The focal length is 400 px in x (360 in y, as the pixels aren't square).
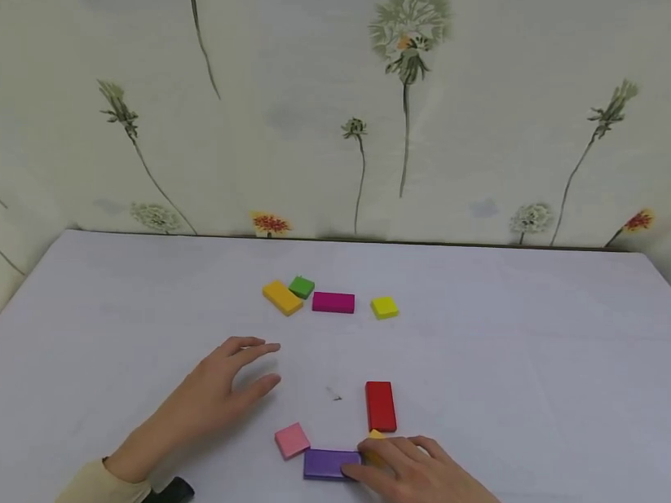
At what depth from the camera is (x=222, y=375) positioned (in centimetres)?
40.6

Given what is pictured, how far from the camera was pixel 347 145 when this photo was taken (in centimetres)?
55.2

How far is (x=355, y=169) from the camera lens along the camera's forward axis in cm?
58.4

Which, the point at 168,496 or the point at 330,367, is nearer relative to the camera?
the point at 168,496

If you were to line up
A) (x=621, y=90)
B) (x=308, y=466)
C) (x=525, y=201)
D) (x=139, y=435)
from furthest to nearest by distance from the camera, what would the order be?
(x=525, y=201), (x=621, y=90), (x=308, y=466), (x=139, y=435)

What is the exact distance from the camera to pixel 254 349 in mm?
451

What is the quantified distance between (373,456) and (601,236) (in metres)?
0.56

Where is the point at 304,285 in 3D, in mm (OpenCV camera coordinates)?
(-46, 56, 593)

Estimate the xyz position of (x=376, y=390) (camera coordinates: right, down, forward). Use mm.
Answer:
(49, 186, 490)

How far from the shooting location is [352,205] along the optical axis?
64.2 centimetres

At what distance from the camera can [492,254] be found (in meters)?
0.72

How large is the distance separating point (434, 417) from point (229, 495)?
0.24 m

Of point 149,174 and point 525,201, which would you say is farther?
point 525,201

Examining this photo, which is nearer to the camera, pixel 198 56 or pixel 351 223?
pixel 198 56

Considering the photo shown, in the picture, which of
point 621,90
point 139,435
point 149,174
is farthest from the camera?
point 149,174

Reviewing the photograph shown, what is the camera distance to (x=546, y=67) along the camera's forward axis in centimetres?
46.9

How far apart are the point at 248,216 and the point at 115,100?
0.25m

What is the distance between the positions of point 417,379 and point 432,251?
0.921 ft

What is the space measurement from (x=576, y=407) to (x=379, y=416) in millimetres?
235

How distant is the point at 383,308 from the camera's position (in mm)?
580

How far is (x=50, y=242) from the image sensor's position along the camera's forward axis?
622mm

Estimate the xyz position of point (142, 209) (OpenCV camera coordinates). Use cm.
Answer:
(-30.6, -7.3, 62.8)

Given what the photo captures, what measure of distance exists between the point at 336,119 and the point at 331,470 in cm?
45.4
